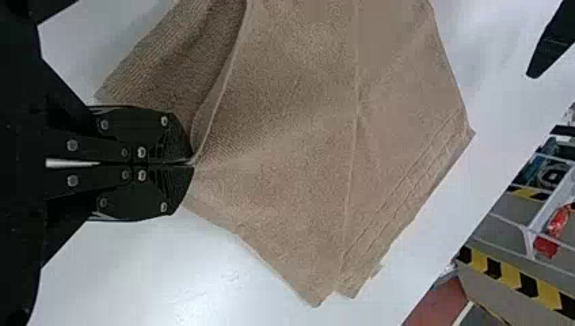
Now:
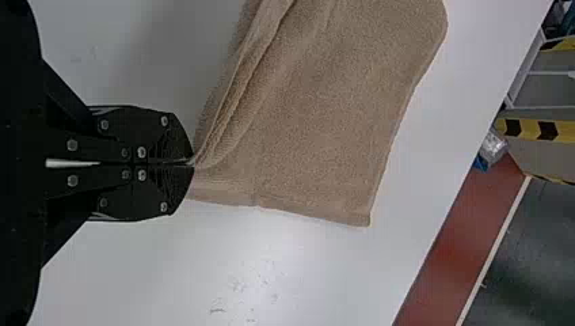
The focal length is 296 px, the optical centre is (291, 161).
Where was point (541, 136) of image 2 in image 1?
[487, 272]
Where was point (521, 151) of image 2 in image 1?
[469, 278]
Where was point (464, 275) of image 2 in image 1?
out of view
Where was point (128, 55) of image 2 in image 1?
out of view
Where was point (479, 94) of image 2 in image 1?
[404, 284]
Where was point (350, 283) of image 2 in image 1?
out of view
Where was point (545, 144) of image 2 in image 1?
[490, 281]
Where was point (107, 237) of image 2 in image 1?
out of view
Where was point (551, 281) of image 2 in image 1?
out of view
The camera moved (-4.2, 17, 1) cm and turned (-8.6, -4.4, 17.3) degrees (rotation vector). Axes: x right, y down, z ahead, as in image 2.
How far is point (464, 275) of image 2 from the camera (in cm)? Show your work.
Same point in image 1: out of view, so can't triangulate
Depth ≈ 234.3 cm
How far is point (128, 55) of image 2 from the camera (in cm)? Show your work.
Same point in image 1: out of view, so can't triangulate
Depth ≈ 22.4 cm
